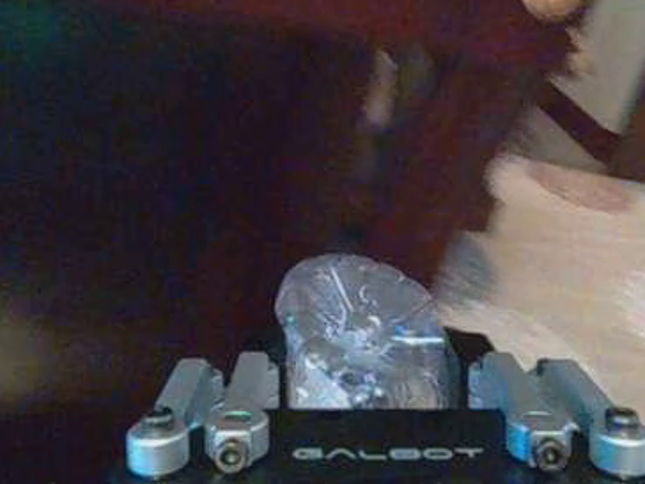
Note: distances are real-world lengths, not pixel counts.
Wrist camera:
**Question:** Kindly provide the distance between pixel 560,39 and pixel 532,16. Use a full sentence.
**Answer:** Measured in 3D, the distance from pixel 560,39 to pixel 532,16 is 26 mm.

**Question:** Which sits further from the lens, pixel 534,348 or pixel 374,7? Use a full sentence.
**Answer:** Given pixel 374,7 and pixel 534,348, the farther one from the lens is pixel 534,348.

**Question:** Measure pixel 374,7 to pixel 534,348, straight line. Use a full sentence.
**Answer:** Taking depth into account, pixel 374,7 and pixel 534,348 are 927 mm apart.

